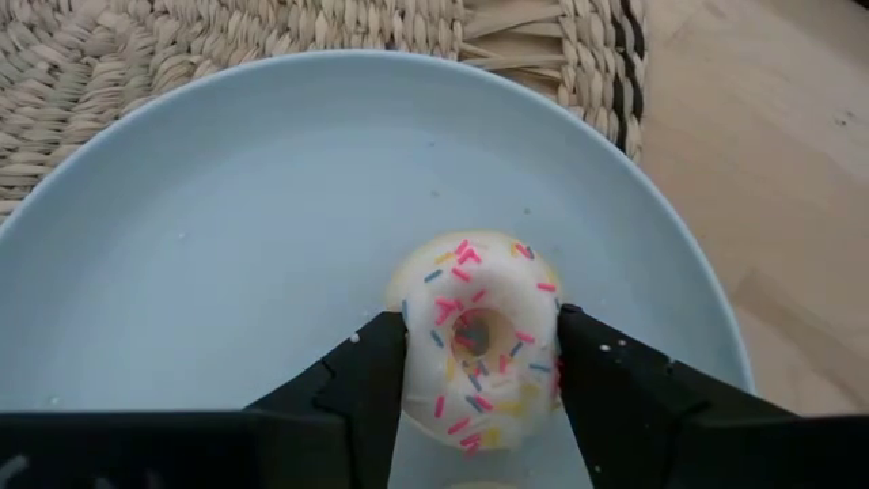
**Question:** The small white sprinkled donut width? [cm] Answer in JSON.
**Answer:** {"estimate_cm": 3.2}

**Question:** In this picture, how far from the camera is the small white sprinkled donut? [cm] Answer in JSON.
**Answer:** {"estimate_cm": 9.5}

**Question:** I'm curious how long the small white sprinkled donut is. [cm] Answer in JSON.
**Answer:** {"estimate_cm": 4.7}

